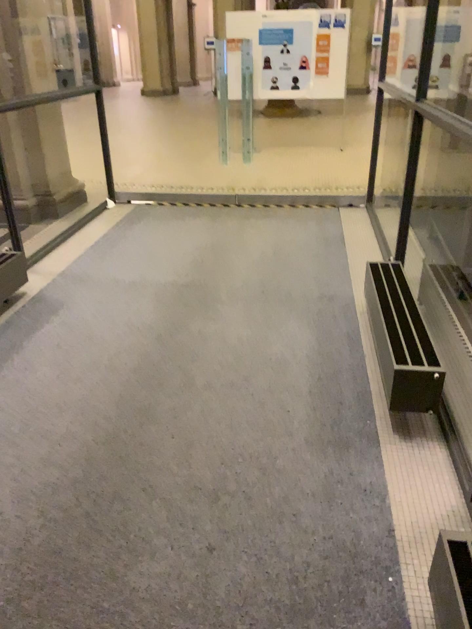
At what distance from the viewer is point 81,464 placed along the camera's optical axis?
204 centimetres

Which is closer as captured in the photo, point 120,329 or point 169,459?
point 169,459

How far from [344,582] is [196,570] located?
1.48ft

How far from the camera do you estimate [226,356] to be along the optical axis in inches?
108

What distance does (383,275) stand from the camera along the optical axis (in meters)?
2.93

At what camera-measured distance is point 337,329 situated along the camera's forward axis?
2.95 m

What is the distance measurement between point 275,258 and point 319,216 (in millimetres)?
1099

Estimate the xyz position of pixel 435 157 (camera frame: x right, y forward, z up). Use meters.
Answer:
(1.64, 4.27, 1.23)

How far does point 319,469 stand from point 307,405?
1.30 feet

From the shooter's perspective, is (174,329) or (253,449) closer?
(253,449)

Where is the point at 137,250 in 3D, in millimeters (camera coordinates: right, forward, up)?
(-786, 4211, 461)

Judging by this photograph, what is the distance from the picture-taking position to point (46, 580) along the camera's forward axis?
1597mm

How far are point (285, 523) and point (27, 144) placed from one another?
4.47 meters

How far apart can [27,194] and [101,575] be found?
409 cm

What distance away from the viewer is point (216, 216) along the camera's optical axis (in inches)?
195

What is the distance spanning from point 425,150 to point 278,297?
2.05 metres

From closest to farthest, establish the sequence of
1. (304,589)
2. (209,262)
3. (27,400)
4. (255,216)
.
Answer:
1. (304,589)
2. (27,400)
3. (209,262)
4. (255,216)

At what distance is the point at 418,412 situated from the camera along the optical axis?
7.30 ft

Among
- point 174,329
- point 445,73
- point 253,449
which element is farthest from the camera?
point 445,73

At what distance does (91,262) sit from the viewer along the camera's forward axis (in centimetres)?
400

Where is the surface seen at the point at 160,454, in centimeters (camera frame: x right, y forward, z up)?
(-30, 208, -59)

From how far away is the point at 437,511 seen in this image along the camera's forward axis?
5.83 feet
